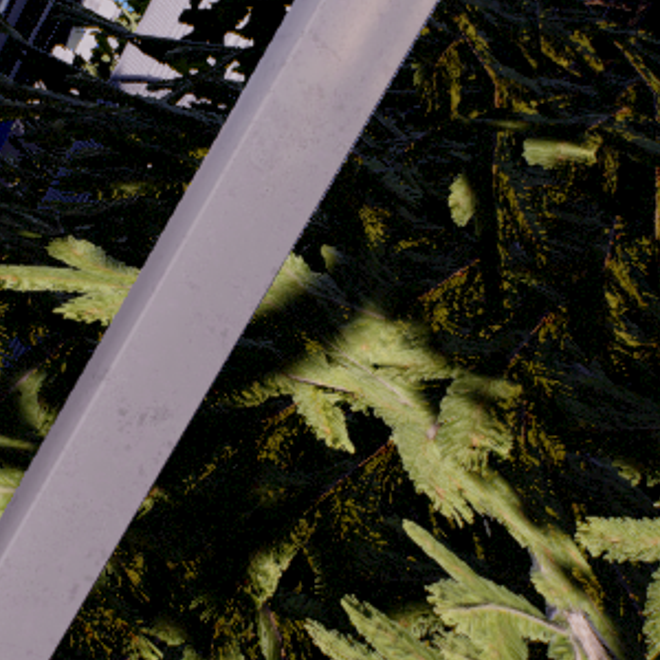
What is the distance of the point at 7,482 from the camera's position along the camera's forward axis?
221 cm

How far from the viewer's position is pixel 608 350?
2.42 meters

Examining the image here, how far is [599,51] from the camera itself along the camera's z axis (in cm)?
463

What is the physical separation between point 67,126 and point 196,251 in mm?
2162

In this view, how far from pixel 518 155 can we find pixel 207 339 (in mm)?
2965

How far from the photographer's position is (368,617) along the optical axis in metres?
1.21

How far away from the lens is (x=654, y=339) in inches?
101

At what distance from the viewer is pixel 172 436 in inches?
48.2

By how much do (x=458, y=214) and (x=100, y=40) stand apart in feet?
77.7

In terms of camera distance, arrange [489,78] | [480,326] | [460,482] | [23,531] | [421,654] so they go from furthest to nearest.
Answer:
[480,326] → [489,78] → [460,482] → [421,654] → [23,531]

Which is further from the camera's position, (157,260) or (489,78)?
(489,78)

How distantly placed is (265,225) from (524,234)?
5.64 ft

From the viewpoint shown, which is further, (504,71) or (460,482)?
(504,71)

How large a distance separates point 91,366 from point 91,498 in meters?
0.24

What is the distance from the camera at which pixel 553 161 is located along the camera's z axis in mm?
2267

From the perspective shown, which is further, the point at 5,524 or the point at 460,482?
the point at 460,482

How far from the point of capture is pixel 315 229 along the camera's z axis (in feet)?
10.6

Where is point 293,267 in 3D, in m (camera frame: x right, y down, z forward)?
(-0.15, -0.23, 2.53)

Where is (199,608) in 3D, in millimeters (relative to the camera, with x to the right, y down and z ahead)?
(-462, 955, 2380)

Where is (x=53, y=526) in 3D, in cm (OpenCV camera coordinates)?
(-49, 35, 118)

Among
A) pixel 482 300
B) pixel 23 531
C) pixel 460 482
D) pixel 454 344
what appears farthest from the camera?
pixel 482 300

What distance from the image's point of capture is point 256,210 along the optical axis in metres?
1.18

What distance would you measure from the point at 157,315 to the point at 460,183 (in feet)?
5.32
